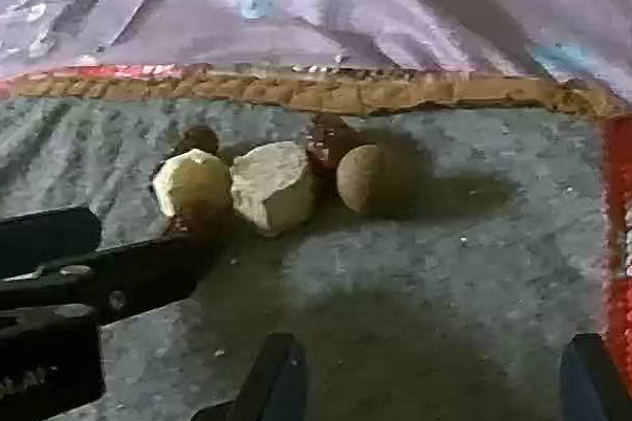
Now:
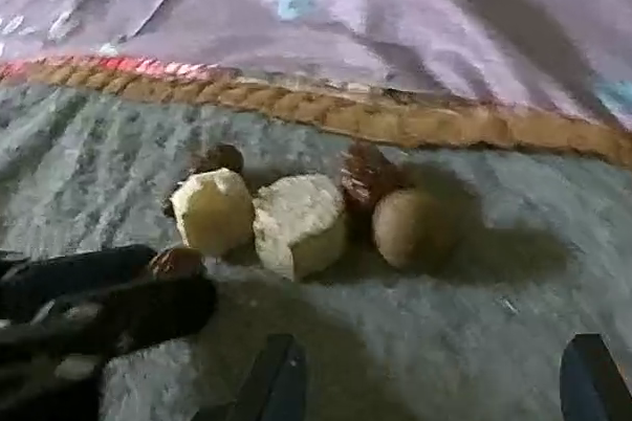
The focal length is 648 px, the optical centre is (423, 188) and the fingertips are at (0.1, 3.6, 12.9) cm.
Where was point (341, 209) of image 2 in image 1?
[306, 167]
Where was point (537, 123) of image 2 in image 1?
[479, 83]
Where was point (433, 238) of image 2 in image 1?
[390, 187]
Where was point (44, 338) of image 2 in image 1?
[36, 290]
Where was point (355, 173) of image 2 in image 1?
[318, 137]
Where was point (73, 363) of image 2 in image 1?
[66, 309]
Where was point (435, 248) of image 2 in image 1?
[393, 195]
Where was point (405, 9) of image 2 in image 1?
[358, 0]
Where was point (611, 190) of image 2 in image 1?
[548, 132]
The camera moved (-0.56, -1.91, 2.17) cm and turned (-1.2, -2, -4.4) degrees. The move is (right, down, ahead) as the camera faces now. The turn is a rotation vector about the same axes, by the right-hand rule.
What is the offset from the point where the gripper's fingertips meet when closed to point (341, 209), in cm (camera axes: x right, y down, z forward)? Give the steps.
In image 1: (306, 167)
Lens distortion: small
With the camera's turn undone = (306, 167) rotated by (1.2, 2, 4.4) degrees = (332, 146)
Shift in y = 146 - 209 = -63 px
Pixels from centre = 146 - 188 = -42 px
Depth = (focal length · move down - pixels from centre · move ahead) / shift = (648 · (-1.91) - (-42) · 2.17) / (-63) = (-1237.68 - (-91.14)) / (-63) = -1146.54 / (-63) = 18.2 cm
Right of the camera = (x - centre x) · depth / focal length = (341 - 423) · 18.2 / 648 = -2.3 cm
Down from the camera = (y - centre y) · depth / focal length = (209 - 188) · 18.2 / 648 = 0.6 cm
From the fingertips = (right, down, depth) - fingertips = (-2.3, 0.6, 18.2) - (0.1, 3.6, 12.9) = (-2.4, -3.0, 5.3) cm
Would the fingertips close on that exact spot? no
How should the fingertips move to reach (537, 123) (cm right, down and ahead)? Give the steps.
In image 1: (479, 83)
Lens distortion: small
With the camera's turn undone = (479, 83) rotated by (1.2, 2, 4.4) degrees = (511, 74)
Shift in y = 74 - 123 = -49 px
Pixels from centre = 74 - 188 = -114 px
Depth = (focal length · move down - pixels from centre · move ahead) / shift = (648 · (-1.91) - (-114) · 2.17) / (-49) = (-1237.68 - (-247.38)) / (-49) = -990.3 / (-49) = 20.2 cm
Right of the camera = (x - centre x) · depth / focal length = (537 - 423) · 20.2 / 648 = 3.6 cm
Down from the camera = (y - centre y) · depth / focal length = (123 - 188) · 20.2 / 648 = -2.0 cm
From the fingertips = (right, down, depth) - fingertips = (3.6, -2.0, 20.2) - (0.1, 3.6, 12.9) = (3.5, -5.6, 7.3) cm
Would the fingertips close on that exact spot? no
